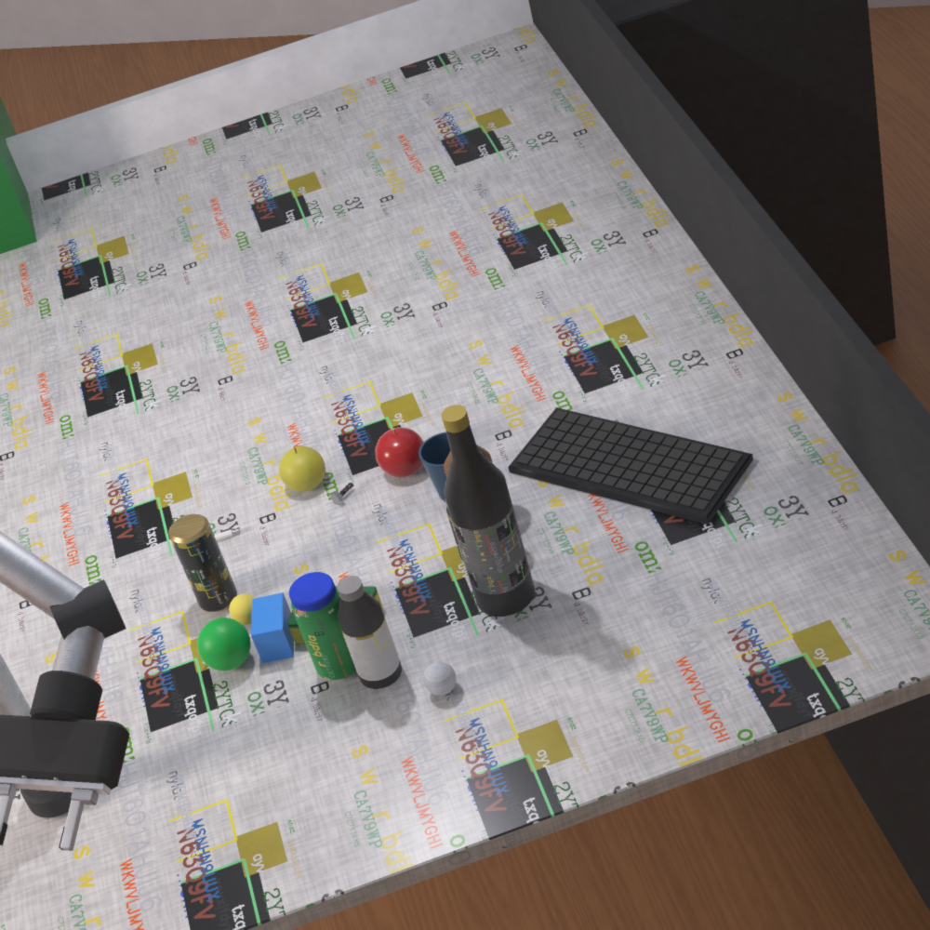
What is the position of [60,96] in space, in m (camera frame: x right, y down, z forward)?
(-1.183, -1.079, 5.522)

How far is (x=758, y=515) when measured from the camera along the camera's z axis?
2.381 meters

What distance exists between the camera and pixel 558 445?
254.2cm

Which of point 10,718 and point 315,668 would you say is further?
point 315,668

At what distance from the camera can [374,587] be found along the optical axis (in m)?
2.380

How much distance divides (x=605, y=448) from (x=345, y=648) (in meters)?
0.470

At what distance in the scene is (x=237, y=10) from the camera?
549.4 centimetres

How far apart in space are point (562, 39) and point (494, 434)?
0.977 meters

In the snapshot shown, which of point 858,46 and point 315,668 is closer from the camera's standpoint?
point 315,668

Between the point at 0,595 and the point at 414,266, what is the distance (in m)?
0.837

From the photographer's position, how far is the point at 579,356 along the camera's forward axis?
270.5cm

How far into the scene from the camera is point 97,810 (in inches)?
88.43

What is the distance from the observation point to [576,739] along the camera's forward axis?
216.9 centimetres

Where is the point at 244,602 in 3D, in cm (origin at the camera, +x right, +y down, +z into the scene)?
(-28.2, 17.5, 240.9)

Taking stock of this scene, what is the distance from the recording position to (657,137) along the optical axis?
2844 millimetres

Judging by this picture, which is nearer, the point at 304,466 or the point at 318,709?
the point at 318,709

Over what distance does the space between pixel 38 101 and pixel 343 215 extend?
2.698m
